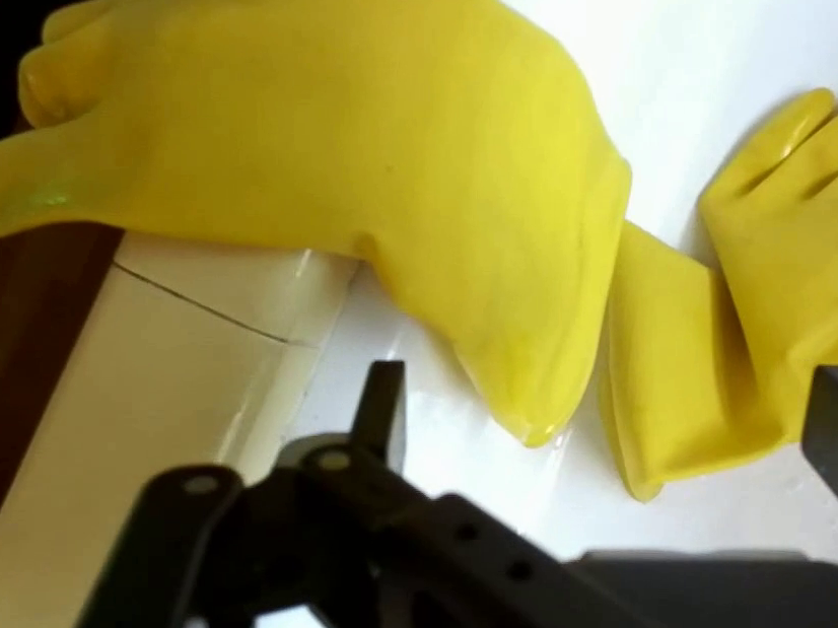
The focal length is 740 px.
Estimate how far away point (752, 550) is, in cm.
34.5
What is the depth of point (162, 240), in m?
0.190
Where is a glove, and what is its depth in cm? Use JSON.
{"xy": [296, 99], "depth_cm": 18.2}
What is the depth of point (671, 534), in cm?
34.5
